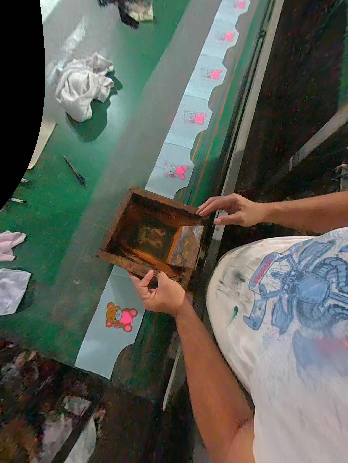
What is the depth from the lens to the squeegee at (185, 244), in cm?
41.5
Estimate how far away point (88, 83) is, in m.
0.555
